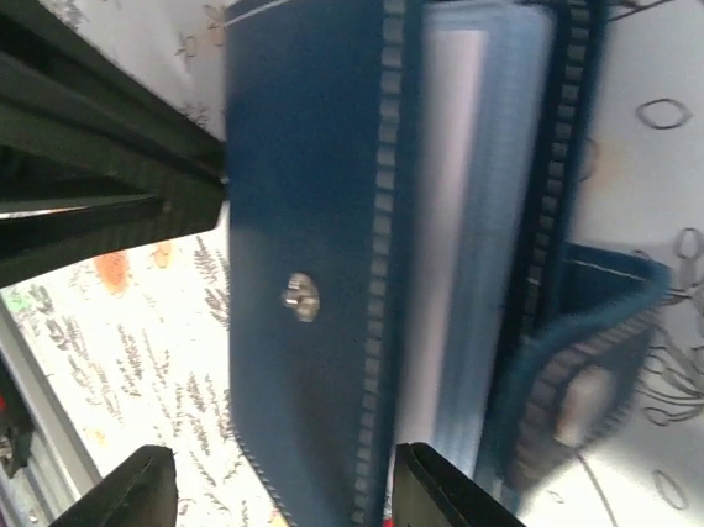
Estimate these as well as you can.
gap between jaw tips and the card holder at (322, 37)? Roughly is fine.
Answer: About 7 cm.
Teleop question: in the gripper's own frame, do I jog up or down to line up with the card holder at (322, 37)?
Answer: Up.
